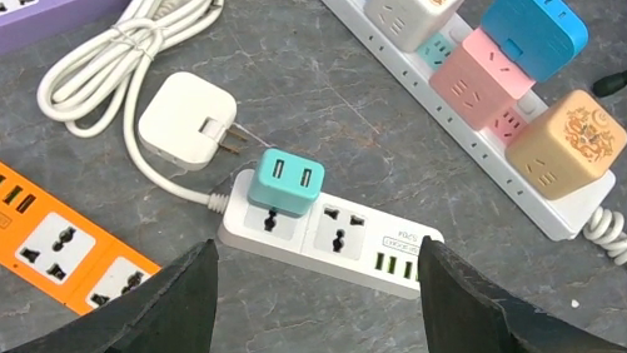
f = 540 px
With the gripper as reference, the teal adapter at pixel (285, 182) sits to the left.
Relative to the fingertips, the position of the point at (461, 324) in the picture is lower.
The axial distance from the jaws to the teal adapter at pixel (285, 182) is 13 centimeters.
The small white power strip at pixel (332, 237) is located 23 centimeters from the end effector's fingertips.
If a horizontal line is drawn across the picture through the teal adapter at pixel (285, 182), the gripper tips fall below it.
